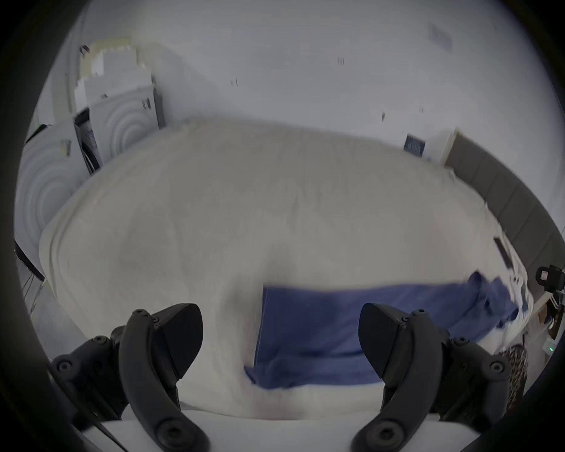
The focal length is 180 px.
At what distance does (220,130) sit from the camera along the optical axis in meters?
0.769

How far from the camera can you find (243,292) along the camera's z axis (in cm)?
23.5

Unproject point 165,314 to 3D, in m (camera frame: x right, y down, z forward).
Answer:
(-0.057, 0.044, 0.066)

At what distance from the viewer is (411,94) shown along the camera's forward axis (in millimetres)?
703

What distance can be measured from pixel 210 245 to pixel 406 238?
0.416 metres

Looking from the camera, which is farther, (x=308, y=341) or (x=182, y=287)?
(x=182, y=287)

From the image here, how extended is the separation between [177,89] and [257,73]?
2.021 ft

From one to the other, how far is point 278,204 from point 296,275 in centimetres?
16.9

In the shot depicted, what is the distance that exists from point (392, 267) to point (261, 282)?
0.793 feet

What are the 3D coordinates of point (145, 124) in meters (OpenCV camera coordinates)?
(-0.926, -0.679, 0.803)

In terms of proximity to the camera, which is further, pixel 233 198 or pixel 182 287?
pixel 233 198

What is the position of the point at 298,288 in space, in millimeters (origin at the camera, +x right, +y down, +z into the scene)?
(23, 92, 247)

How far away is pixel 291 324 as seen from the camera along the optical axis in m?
0.209

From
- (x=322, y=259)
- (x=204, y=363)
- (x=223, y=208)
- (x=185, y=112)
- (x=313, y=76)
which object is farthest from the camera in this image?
(x=185, y=112)

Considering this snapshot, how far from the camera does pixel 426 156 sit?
95.8 cm

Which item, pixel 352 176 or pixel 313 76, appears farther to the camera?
pixel 313 76

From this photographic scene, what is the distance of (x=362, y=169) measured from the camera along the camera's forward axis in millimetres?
559

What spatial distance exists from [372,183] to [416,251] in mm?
261

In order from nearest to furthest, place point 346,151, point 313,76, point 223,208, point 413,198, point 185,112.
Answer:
point 223,208 < point 413,198 < point 346,151 < point 313,76 < point 185,112

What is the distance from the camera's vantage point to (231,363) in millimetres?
164

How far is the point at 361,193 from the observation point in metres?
0.444

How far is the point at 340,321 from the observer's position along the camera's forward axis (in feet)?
0.700

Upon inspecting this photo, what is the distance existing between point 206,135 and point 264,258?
720mm
